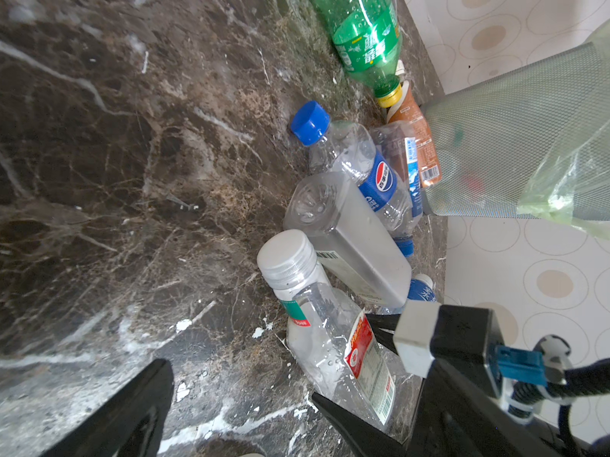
- camera depth of the spot at pixel column 73, row 311: 12 centimeters
- range to the spot at pixel column 418, row 34: 50 centimeters
- 3D dist the spot at pixel column 418, row 34 to the spot at pixel column 162, row 62: 53 centimeters
- distance camera to the spot at pixel column 178, row 115: 16 centimeters
- the spot at pixel column 162, row 62 vs the spot at pixel column 253, row 384 closest: The spot at pixel column 162, row 62
- straight-line distance the spot at pixel column 253, row 384 to the spot at pixel column 92, row 318: 13 centimeters
